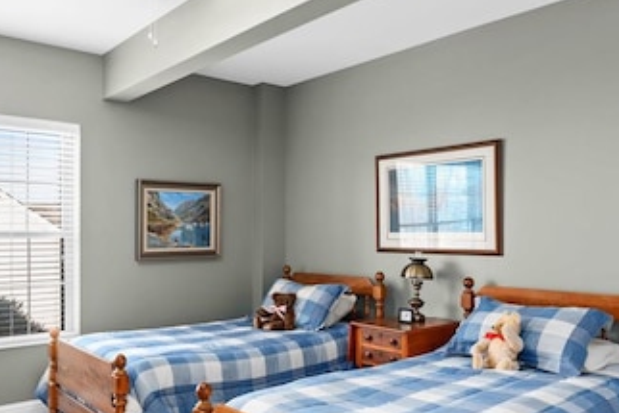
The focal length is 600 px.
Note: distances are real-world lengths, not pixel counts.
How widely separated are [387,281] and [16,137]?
2937 mm

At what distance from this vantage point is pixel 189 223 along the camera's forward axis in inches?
195

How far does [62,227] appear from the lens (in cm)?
430

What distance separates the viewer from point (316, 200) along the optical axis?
5.27 metres

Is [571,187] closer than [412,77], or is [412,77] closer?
[571,187]

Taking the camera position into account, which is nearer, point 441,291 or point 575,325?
point 575,325

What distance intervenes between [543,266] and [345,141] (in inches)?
74.2

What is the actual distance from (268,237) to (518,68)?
244 cm

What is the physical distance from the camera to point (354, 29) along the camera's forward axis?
13.6 feet

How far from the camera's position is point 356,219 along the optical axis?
4.93 meters

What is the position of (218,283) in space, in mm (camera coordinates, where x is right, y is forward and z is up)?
(-808, 5153, -675)

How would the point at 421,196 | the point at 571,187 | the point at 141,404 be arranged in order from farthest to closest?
the point at 421,196 → the point at 571,187 → the point at 141,404

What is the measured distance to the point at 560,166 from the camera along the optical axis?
3804mm

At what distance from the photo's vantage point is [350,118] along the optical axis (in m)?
5.01

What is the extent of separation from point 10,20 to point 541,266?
12.0 ft

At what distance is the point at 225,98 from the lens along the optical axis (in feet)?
17.3

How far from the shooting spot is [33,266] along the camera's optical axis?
4.16 meters

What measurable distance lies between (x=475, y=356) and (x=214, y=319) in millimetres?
2495

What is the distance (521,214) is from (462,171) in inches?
19.9

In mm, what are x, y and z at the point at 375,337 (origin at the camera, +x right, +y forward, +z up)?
(418, 3982, -862)

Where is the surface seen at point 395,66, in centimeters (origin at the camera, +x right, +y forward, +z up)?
(62, 470, 105)

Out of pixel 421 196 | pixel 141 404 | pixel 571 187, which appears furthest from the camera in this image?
pixel 421 196
